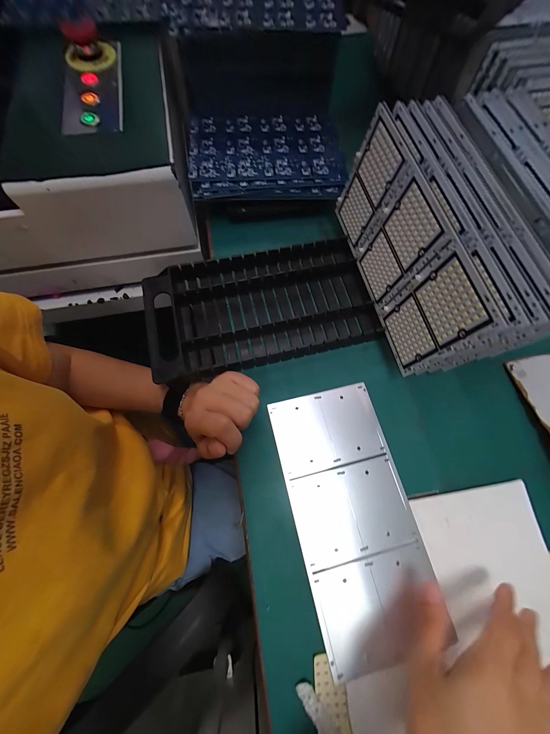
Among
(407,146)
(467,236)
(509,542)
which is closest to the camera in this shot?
(467,236)

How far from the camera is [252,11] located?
0.301 m

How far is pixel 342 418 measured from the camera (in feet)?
0.950

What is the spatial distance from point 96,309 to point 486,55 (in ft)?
2.037

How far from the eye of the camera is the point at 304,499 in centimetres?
26.1

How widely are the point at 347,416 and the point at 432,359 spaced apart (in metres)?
0.103

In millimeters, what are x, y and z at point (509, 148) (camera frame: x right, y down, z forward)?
(222, -206, 246)

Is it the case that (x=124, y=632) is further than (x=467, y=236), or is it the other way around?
(x=124, y=632)

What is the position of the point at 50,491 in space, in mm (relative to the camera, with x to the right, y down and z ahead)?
(-162, 90, 188)

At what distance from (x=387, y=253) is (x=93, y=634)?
416 millimetres

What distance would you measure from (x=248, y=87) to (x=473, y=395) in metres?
0.498

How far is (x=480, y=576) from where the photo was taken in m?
0.251

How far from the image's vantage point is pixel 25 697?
0.146 m

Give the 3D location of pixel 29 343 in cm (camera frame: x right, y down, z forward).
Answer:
(-26.8, -2.5, 28.4)

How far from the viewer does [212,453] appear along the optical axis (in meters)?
0.223

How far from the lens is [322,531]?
253mm

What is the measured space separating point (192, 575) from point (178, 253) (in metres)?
0.510

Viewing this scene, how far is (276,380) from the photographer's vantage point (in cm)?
30.3

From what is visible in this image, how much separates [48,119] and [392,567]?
72.7 cm

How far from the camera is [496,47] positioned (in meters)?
0.293

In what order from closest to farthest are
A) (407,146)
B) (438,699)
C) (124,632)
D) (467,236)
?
(438,699) → (467,236) → (407,146) → (124,632)

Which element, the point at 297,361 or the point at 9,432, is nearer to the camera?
the point at 9,432
